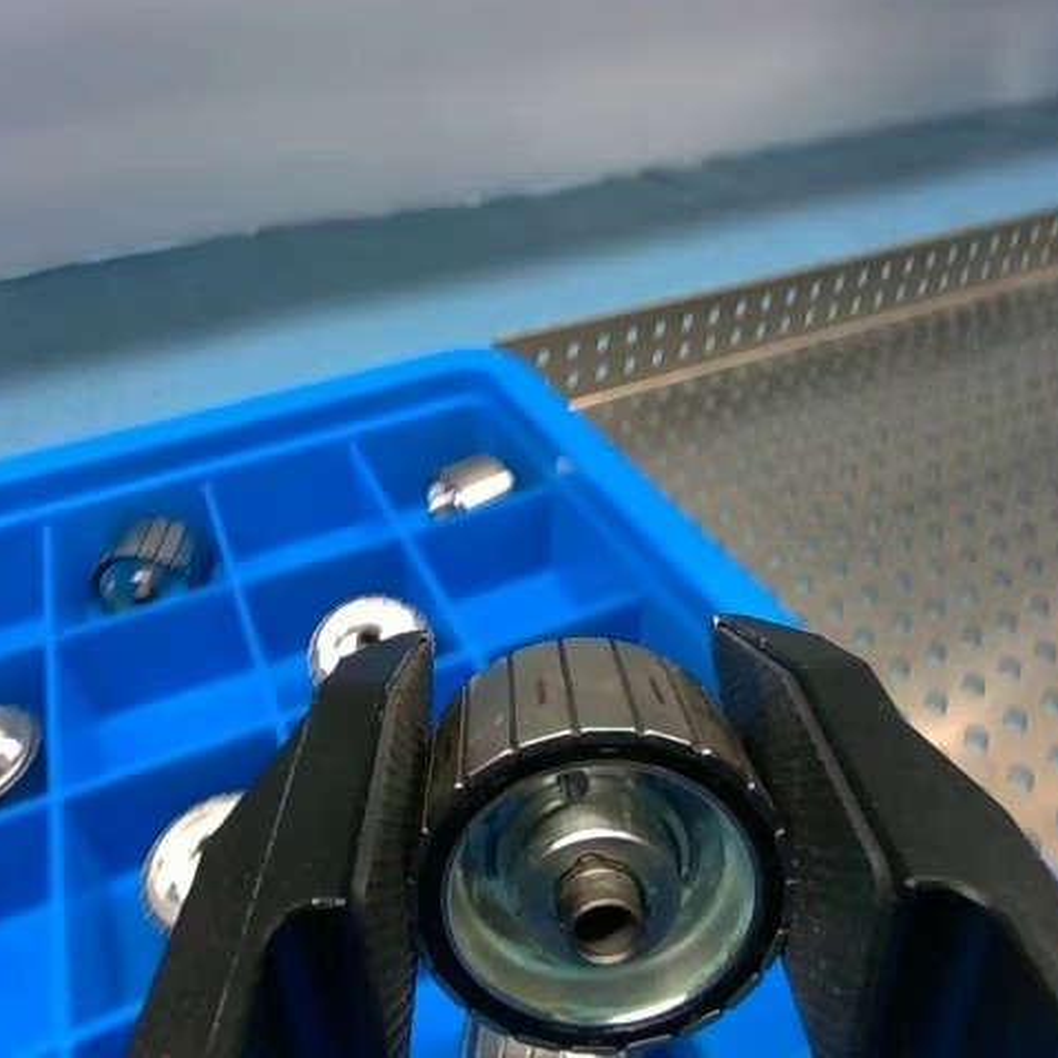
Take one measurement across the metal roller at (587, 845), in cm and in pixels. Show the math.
True size ≈ 3.1 cm
Opposite edges: (421, 845), (782, 845)
Size in the image = 782 − 421 = 361 px
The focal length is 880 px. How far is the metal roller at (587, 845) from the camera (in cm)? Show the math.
Distance = focal length × true size ÷ size in the image = 880 × 3.1 ÷ 361 = 7.6 cm
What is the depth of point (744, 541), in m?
0.32
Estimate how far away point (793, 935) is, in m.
0.07
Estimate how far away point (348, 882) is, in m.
0.06
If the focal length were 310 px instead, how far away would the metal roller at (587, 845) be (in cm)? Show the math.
Distance = focal length × true size ÷ size in the image = 310 × 3.1 ÷ 361 = 2.7 cm
